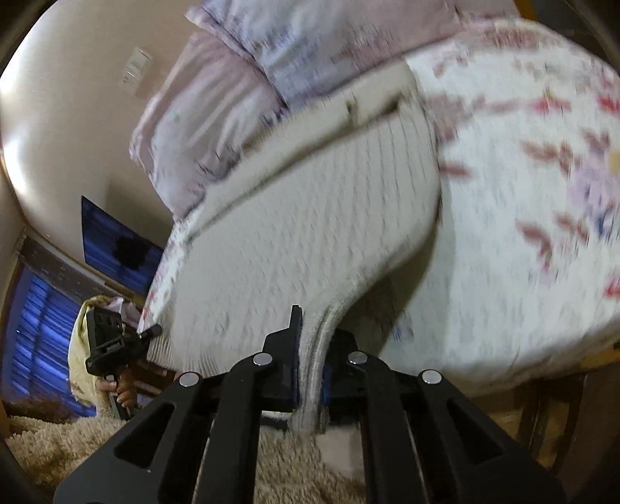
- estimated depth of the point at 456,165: 15.0 cm.
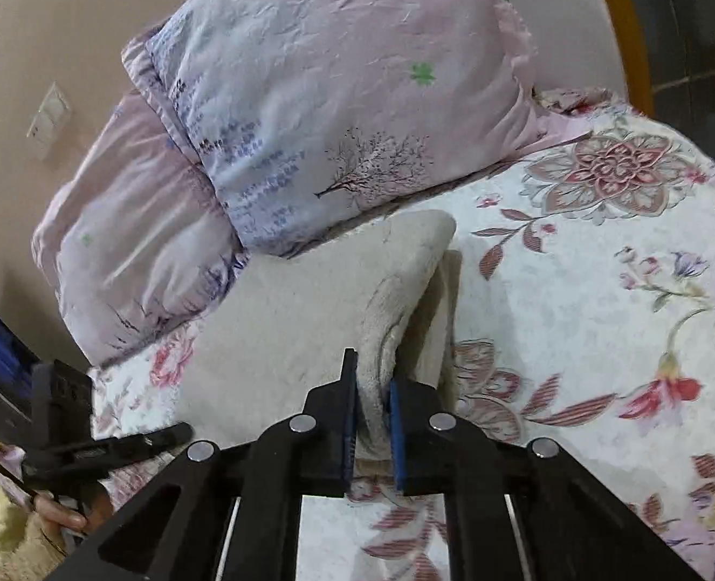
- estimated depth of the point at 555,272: 21.3 cm.
